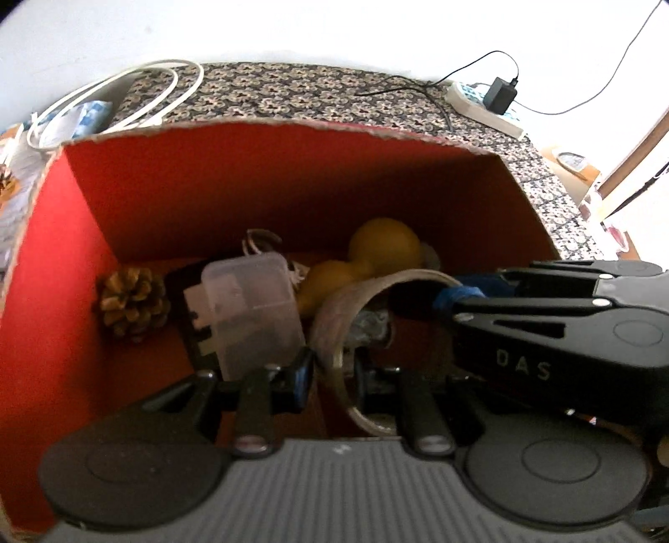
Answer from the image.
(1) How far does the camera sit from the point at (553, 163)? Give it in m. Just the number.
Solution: 0.591
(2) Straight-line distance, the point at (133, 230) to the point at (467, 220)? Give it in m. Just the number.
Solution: 0.252
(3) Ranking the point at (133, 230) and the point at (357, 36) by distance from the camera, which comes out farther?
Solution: point at (357, 36)
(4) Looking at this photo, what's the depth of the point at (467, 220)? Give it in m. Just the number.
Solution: 0.236
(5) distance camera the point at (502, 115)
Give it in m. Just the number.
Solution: 0.464
